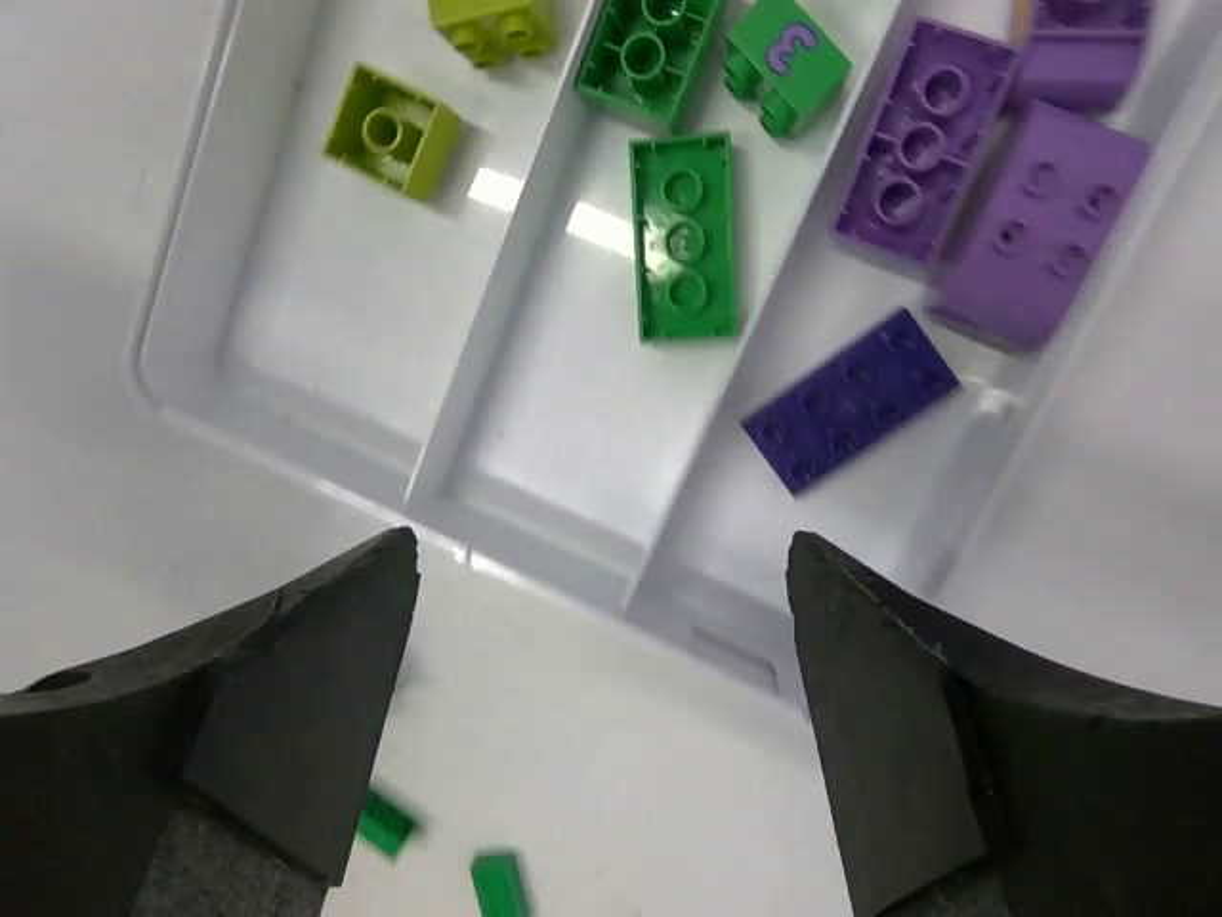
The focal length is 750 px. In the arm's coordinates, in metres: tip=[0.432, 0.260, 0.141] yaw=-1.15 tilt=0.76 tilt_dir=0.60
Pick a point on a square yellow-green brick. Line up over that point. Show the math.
Square yellow-green brick: at (392, 132)
Spot straight below the gripper: (669, 464)
Offset right in the image: about -0.092 m
Offset up in the image: about 0.111 m
Image right, in the arm's axes = (cos(yaw), sin(yaw)) = (cos(-1.15), sin(-1.15)) = (0.408, -0.913)
Image up, in the arm's axes = (-sin(yaw), cos(yaw)) = (0.913, 0.408)
Move = offset right * image right + offset up * image up = -0.092 * (0.408, -0.913) + 0.111 * (0.913, 0.408) = (0.064, 0.129) m
Goal = tip + move = (0.432, 0.260) + (0.064, 0.129) = (0.496, 0.389) m
Distance to move = sqrt(0.064^2 + 0.129^2) = 0.144 m
Lined up before the move (within 0.02 m)? 0.144 >= 0.02, so no
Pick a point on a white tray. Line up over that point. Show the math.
White tray: at (319, 300)
Spot straight below the gripper: (669, 464)
Offset right in the image: about -0.130 m
Offset up in the image: about 0.058 m
Image right, in the arm's axes = (cos(yaw), sin(yaw)) = (cos(-1.15), sin(-1.15)) = (0.408, -0.913)
Image up, in the arm's axes = (-sin(yaw), cos(yaw)) = (0.913, 0.408)
Move = offset right * image right + offset up * image up = -0.130 * (0.408, -0.913) + 0.058 * (0.913, 0.408) = (0.000, 0.142) m
Goal = tip + move = (0.432, 0.260) + (0.000, 0.142) = (0.432, 0.402) m
Distance to move = sqrt(0.000^2 + 0.142^2) = 0.142 m
Lined up before the move (within 0.02 m)? 0.142 >= 0.02, so no
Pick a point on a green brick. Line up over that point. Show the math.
Green brick: at (680, 176)
Spot straight below the gripper: (669, 464)
Offset right in the image: about 0.004 m
Offset up in the image: about 0.095 m
Image right, in the arm's axes = (cos(yaw), sin(yaw)) = (cos(-1.15), sin(-1.15)) = (0.408, -0.913)
Image up, in the arm's axes = (-sin(yaw), cos(yaw)) = (0.913, 0.408)
Move = offset right * image right + offset up * image up = 0.004 * (0.408, -0.913) + 0.095 * (0.913, 0.408) = (0.088, 0.035) m
Goal = tip + move = (0.432, 0.260) + (0.088, 0.035) = (0.520, 0.295) m
Distance to move = sqrt(0.088^2 + 0.035^2) = 0.095 m
Lined up before the move (within 0.02 m)? 0.095 >= 0.02, so no
